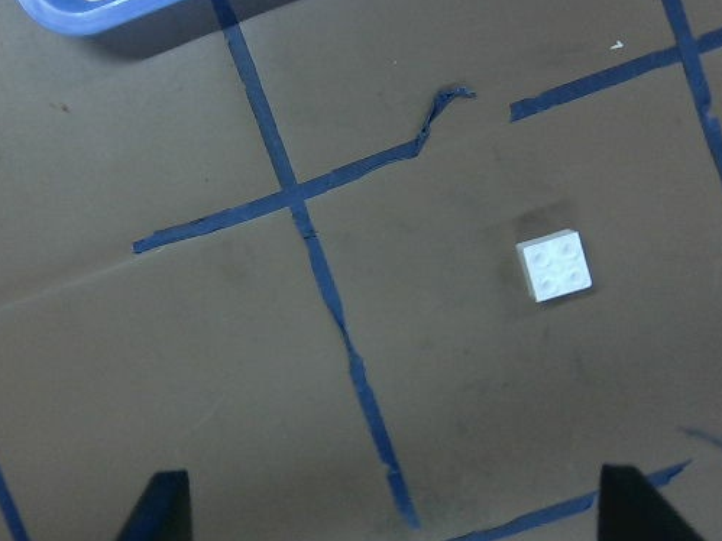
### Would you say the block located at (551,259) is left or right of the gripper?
Right

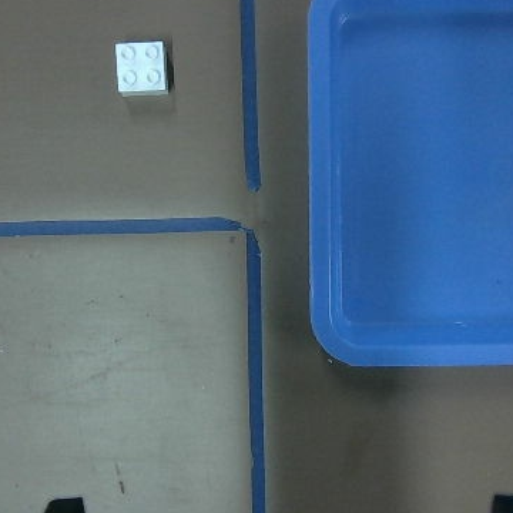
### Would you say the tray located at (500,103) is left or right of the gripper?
Right

